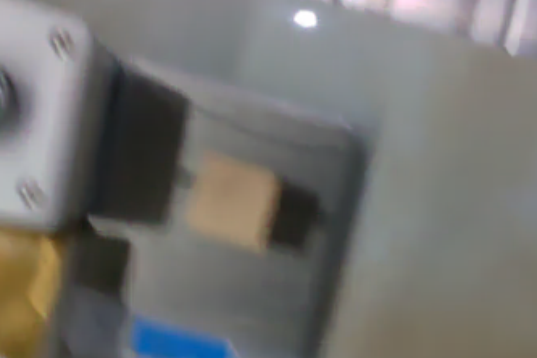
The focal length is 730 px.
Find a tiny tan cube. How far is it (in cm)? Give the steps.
Pixel: (234, 203)
Endpoints: (191, 187), (275, 215)
Size in pixels = sqrt((275 - 191)**2 + (215 - 187)**2) = 89 px
Actual size ~ 3.5 cm
Distance from the camera = focal length * actual size / size in pixels = 730 * 3.5 / 89 = 28.7 cm
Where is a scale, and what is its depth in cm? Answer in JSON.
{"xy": [300, 266], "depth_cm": 31.9}
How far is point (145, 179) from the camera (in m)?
0.32
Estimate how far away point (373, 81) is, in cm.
33.2
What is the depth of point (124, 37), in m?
0.33
